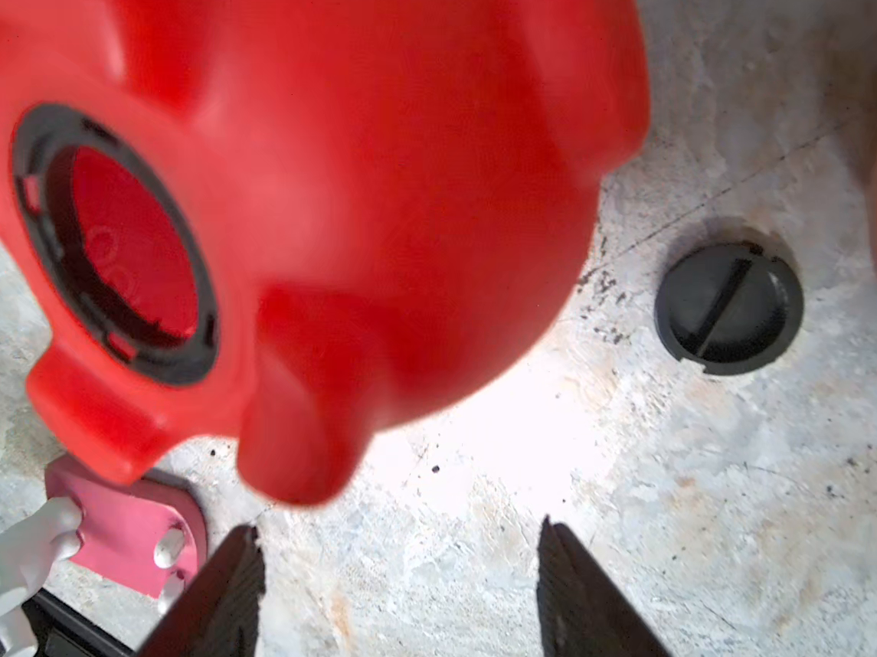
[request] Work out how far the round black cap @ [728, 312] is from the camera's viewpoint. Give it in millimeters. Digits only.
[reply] 142
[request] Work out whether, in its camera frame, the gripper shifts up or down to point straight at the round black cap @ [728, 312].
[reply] up
